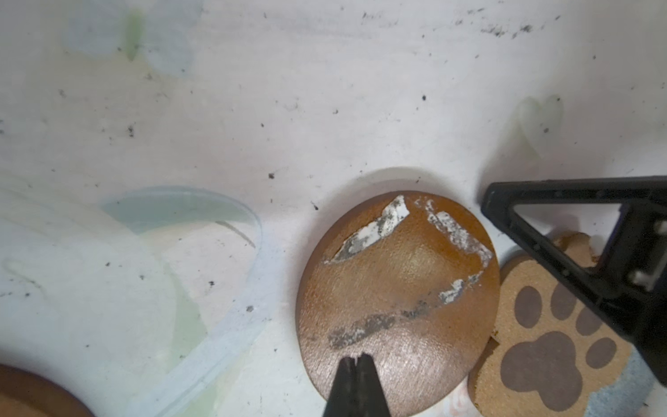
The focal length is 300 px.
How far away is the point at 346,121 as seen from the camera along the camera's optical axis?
0.447 ft

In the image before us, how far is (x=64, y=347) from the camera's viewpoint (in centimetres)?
12.3

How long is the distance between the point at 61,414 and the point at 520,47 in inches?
9.94

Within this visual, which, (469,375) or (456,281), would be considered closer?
(456,281)

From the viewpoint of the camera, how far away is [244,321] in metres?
0.14

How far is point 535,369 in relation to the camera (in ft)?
0.60

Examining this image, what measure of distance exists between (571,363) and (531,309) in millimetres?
57

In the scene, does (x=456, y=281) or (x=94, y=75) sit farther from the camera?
(x=456, y=281)

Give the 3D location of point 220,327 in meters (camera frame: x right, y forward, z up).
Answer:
(-0.048, 0.136, -0.048)

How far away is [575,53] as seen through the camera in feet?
0.53

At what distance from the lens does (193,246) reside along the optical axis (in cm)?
12.9

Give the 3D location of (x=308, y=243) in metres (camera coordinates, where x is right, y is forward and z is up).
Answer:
(-0.011, 0.141, -0.015)

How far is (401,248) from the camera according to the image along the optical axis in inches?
5.60

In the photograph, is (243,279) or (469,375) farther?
(469,375)

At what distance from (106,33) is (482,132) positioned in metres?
0.17

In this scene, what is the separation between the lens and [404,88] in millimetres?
141

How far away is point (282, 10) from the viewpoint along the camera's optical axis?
0.12m

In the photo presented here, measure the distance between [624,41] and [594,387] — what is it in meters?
0.21

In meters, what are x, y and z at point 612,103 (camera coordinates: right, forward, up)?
(0.176, 0.174, 0.062)

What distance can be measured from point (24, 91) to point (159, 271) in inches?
2.80

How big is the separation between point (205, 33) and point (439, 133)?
11.0cm
